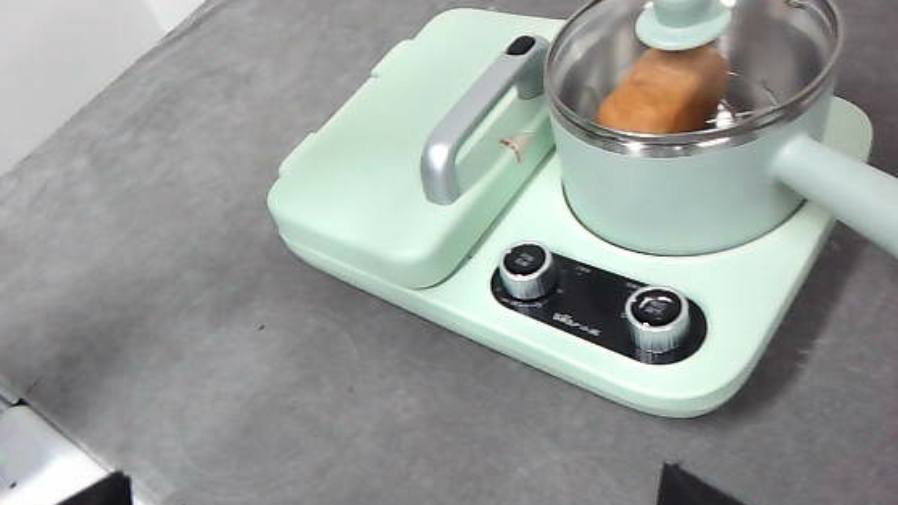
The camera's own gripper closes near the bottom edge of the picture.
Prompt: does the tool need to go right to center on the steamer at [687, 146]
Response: yes

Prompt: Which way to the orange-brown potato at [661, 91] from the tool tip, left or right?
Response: Looks like right.

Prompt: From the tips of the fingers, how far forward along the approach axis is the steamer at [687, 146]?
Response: Something like 27 cm.

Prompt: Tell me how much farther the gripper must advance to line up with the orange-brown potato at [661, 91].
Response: The orange-brown potato at [661, 91]: 32 cm.

